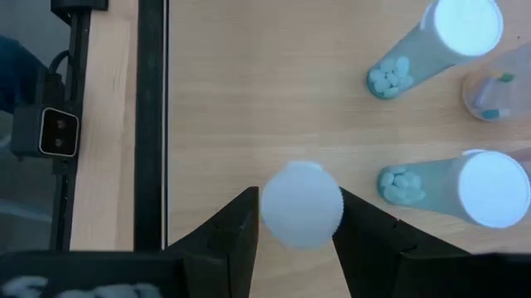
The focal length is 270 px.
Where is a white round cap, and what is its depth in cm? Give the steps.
Location: (301, 202)
Edges: (273, 177), (332, 235)
Span in pixels = √((332 - 273)² + (235 - 177)²) = 83 px
Actual span ≈ 2.5 cm
Depth = focal length × actual span / span in pixels = 270 × 2.5 / 83 = 8.1 cm
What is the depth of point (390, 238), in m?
0.063
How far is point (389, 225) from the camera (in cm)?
7.0
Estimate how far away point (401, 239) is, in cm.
6.3
